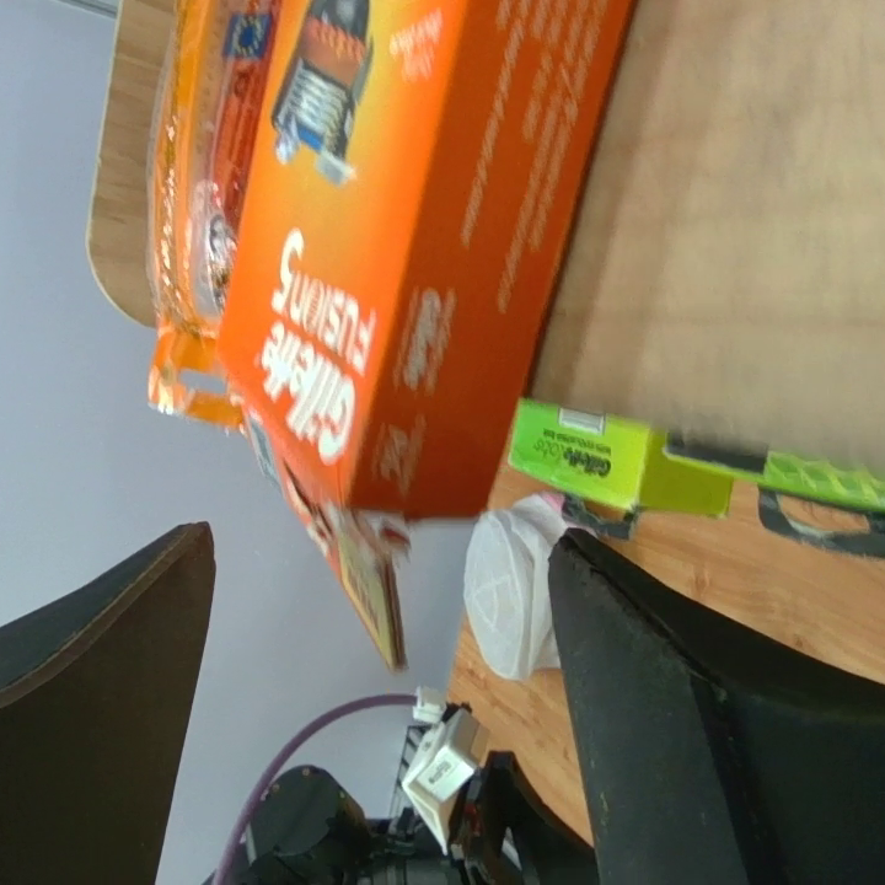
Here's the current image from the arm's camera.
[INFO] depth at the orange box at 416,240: 10 centimetres
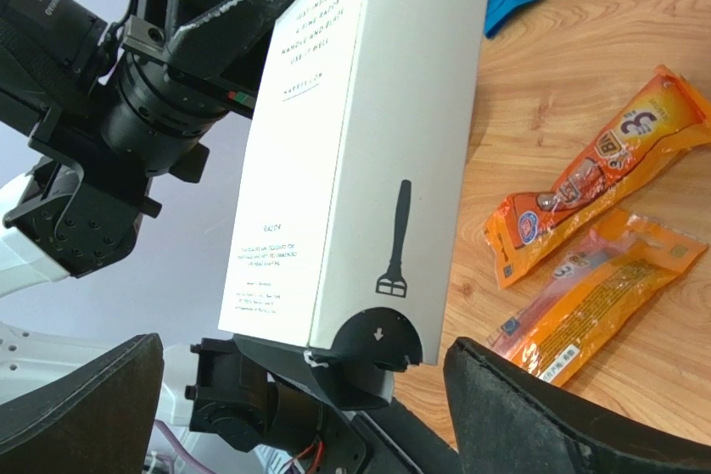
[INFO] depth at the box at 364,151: 13 centimetres
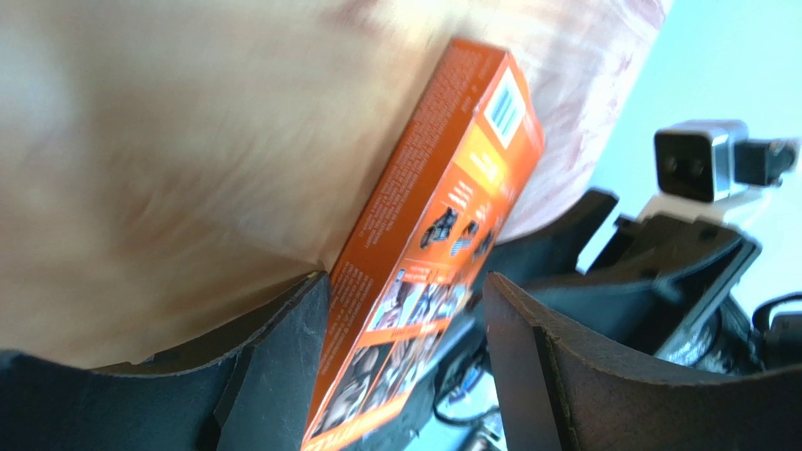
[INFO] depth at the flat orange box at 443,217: 15 centimetres
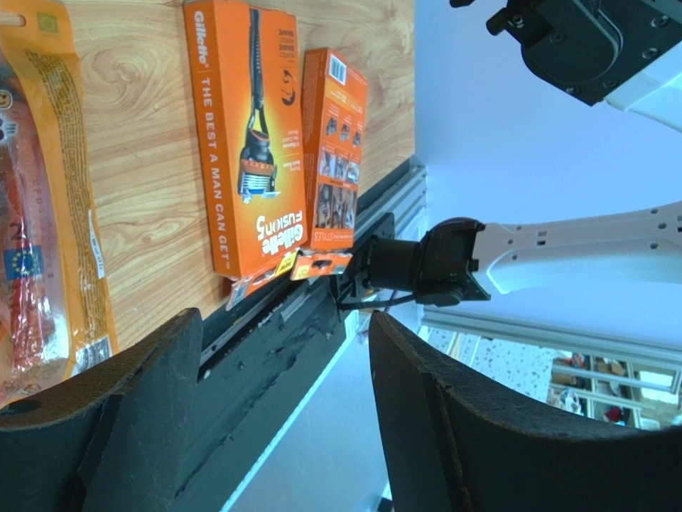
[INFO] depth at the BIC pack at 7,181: 17 centimetres
